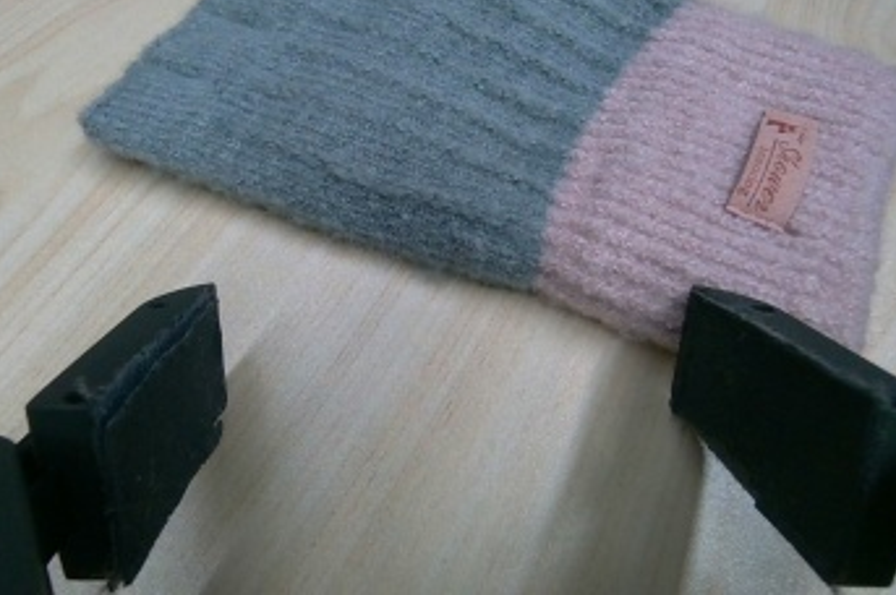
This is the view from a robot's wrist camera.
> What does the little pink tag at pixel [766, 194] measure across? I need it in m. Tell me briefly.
The little pink tag at pixel [766, 194] measures 0.012 m across.
